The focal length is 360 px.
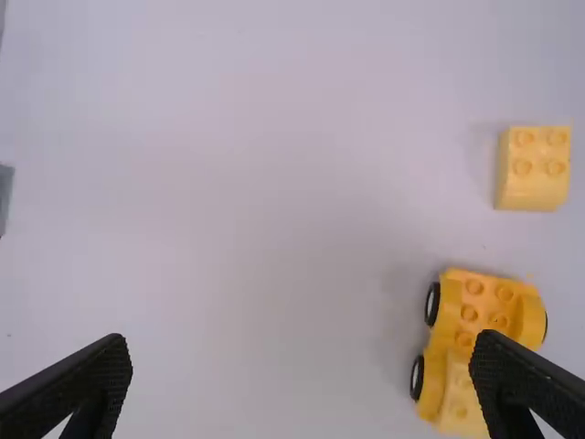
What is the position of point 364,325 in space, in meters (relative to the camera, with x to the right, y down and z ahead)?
(0.042, 0.068, 0.237)

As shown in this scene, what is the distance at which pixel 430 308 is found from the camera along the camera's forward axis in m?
0.21

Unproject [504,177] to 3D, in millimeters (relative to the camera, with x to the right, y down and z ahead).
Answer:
(116, -26, 202)

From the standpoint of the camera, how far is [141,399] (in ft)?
0.90

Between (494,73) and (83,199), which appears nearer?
(494,73)

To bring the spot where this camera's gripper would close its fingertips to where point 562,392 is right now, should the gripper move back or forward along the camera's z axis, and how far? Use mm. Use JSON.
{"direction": "back", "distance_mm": 31}

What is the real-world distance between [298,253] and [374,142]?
89 millimetres

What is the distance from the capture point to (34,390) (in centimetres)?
6.3

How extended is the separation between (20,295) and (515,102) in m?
0.39

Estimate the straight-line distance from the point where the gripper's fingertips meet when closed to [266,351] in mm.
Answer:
169

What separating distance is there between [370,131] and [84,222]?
22.6 cm

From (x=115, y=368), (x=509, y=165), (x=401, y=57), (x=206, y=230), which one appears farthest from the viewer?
(x=206, y=230)

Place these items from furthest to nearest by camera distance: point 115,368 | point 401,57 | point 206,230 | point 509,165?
point 206,230 → point 401,57 → point 509,165 → point 115,368

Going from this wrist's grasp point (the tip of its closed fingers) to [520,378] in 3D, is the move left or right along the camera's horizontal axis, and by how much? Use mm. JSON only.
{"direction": "right", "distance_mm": 46}

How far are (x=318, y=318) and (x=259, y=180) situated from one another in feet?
0.34

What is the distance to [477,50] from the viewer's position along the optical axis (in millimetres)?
214

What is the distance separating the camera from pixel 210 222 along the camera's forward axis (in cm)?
25.5

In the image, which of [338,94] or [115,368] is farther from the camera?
[338,94]

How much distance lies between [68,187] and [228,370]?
188 mm

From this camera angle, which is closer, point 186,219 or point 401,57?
point 401,57

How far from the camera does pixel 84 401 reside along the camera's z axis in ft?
0.25

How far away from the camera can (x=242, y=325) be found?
0.834ft

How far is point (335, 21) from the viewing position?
23.0 centimetres

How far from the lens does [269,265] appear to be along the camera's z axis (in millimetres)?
248

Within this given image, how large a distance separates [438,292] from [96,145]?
264mm

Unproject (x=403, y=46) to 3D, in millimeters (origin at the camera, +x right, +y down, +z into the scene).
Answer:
(65, -111, 222)

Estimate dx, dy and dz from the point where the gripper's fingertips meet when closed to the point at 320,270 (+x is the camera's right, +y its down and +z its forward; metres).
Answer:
(0.013, -0.003, 0.146)
